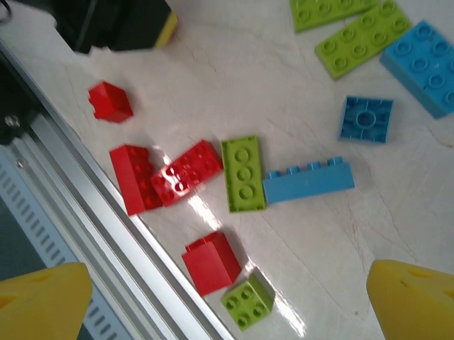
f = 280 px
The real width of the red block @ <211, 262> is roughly 4 centimeters.
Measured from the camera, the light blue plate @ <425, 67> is 19 centimeters away.
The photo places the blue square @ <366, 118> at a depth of 20 centimeters.
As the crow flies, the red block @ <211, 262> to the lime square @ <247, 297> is 4 centimeters.
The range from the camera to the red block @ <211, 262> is 22 centimeters.
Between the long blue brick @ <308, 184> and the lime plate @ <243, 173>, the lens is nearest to the long blue brick.
